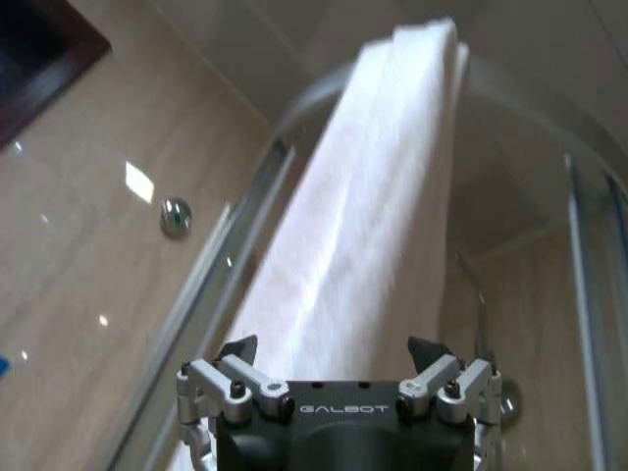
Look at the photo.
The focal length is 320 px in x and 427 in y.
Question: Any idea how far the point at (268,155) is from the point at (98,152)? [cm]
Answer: 54.2cm

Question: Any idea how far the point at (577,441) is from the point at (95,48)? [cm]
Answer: 156.8cm

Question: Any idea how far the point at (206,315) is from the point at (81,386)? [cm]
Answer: 44.7cm

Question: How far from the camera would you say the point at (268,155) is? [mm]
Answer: 773mm

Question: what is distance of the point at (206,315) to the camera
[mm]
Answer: 572mm

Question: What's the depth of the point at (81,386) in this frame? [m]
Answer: 0.765m

